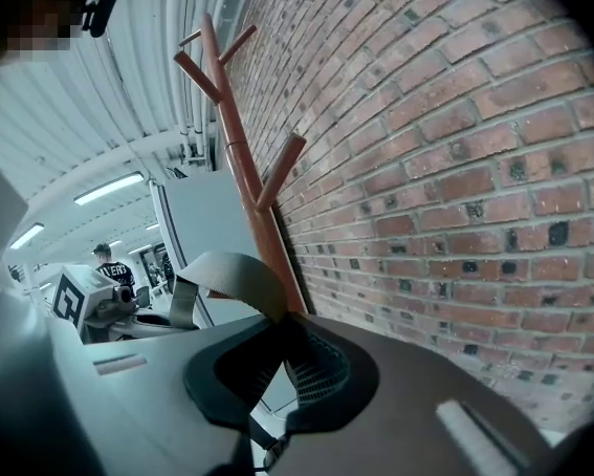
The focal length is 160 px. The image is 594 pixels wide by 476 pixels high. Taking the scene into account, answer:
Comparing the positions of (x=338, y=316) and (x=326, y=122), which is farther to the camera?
(x=338, y=316)

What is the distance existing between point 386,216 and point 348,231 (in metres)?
0.15

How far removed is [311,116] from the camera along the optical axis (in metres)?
0.45

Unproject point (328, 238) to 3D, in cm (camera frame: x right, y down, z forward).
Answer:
(12.5, 0.2, 61.9)

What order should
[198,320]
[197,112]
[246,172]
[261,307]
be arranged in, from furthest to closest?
[197,112] > [198,320] > [246,172] > [261,307]

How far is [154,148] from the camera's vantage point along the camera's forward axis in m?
1.50

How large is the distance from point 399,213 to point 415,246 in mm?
91

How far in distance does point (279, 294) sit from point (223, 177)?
78.2 centimetres

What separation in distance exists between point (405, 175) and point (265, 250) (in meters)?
0.34

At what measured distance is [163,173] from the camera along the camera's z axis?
2.33 metres

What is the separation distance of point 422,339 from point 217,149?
2.74m

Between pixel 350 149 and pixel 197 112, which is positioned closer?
pixel 350 149

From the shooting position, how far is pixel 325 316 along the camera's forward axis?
0.87 metres

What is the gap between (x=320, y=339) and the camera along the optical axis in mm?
74

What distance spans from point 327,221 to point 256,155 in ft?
2.25

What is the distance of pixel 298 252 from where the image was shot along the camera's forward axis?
0.88 metres

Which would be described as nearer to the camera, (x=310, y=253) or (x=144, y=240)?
(x=310, y=253)

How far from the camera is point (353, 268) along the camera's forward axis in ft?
1.81

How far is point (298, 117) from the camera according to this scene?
1.657ft

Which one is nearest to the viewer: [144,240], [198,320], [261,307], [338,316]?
[261,307]

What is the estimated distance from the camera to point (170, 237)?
22.50 inches

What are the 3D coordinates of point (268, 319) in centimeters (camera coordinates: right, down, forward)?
(-1.8, 5.2, 9.4)

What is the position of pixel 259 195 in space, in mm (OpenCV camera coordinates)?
(-45, -51, 183)
